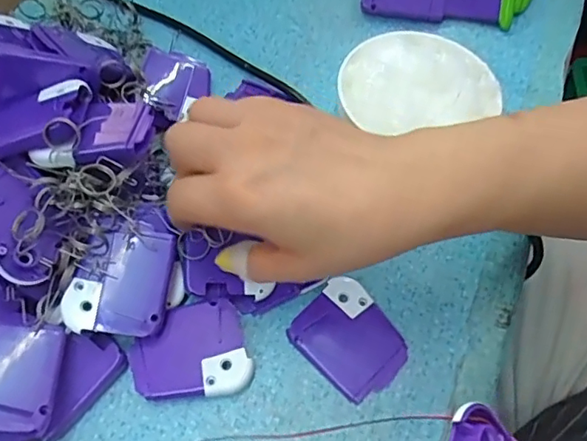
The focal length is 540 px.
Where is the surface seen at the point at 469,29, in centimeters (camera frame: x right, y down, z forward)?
(13.7, -14.8, 42.1)

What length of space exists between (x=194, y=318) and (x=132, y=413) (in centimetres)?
5.9

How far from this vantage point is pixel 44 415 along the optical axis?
256mm

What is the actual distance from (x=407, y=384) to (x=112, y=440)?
0.16 m

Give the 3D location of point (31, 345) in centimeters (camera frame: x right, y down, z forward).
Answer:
(-13.3, 6.4, 27.4)

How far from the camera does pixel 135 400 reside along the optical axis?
29.1cm

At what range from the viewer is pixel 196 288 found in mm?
303

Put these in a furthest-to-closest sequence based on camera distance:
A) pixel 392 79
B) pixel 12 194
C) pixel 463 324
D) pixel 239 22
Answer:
pixel 239 22, pixel 392 79, pixel 463 324, pixel 12 194

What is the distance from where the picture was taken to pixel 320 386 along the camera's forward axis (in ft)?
0.97

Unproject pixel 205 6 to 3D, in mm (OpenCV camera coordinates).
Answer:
(-70, -170, 428)

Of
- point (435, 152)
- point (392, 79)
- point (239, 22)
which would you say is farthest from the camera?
point (239, 22)

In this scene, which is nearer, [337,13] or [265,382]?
[265,382]

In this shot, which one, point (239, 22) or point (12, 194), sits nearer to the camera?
point (12, 194)

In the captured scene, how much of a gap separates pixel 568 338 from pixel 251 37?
0.37 metres

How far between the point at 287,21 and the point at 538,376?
36.9 centimetres

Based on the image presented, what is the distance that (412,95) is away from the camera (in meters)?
0.35

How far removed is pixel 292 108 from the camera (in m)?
0.26

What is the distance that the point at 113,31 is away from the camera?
406mm

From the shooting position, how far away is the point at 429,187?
235 millimetres

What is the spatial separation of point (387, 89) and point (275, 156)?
0.14m

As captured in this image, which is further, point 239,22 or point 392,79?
point 239,22

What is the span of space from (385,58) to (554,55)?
14.5cm

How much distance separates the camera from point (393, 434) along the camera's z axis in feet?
0.94
